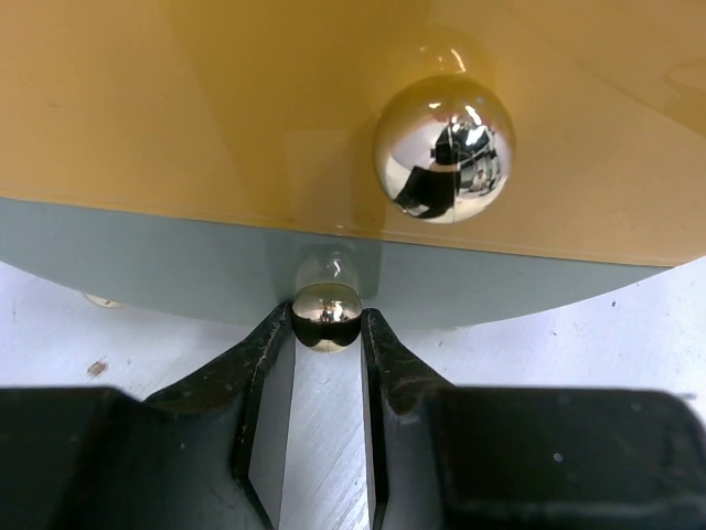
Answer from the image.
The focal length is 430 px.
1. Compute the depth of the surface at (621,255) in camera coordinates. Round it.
5 inches
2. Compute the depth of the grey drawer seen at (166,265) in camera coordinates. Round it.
5 inches
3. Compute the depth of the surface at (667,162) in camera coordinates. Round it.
4 inches
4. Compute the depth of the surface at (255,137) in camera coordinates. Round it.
3 inches
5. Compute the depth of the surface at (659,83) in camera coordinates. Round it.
3 inches
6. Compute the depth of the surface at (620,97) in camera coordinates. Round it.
3 inches
